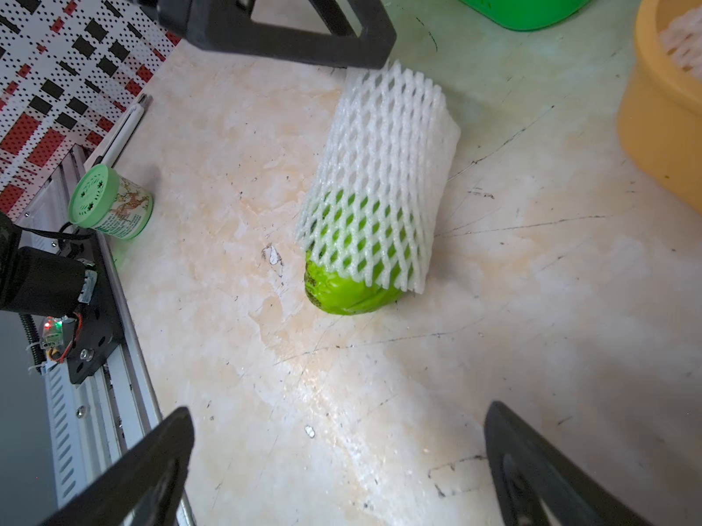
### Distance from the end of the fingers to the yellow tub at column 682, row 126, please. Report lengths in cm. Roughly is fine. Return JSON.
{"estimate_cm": 17}

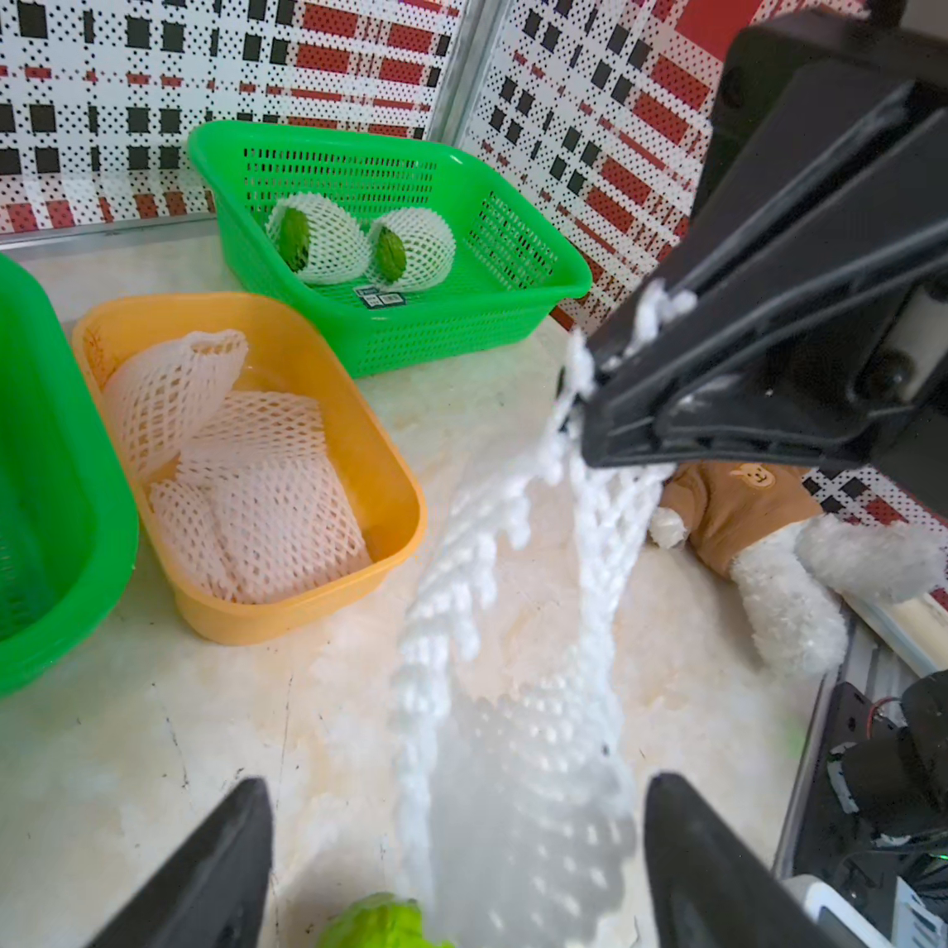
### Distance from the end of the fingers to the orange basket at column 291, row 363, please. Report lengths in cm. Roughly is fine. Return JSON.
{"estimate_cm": 40}

